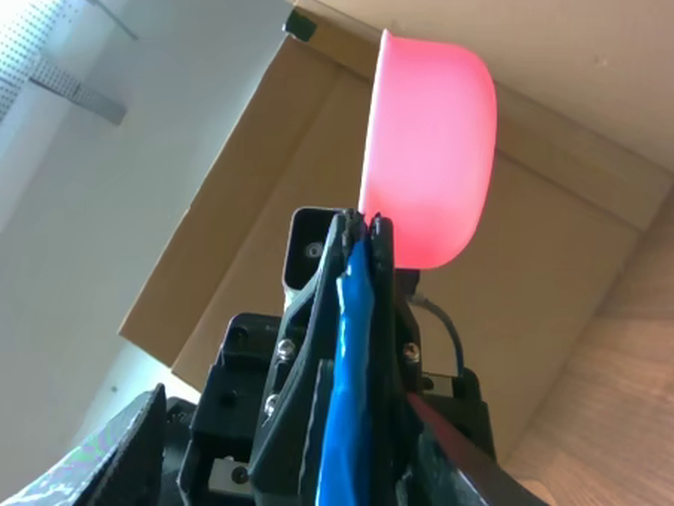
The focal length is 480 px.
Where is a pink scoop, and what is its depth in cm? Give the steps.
Position in the image: (432, 119)
Opposite edges: (415, 267), (443, 43)
Size in the image = √((443 − 415)² + (267 − 43)²) = 226 px
Actual size ≈ 6.4 cm
Depth = focal length × actual size ÷ size in the image = 480 × 6.4 ÷ 226 = 13.6 cm
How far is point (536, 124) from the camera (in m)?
0.844
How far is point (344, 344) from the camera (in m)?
0.095
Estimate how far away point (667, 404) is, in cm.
54.9
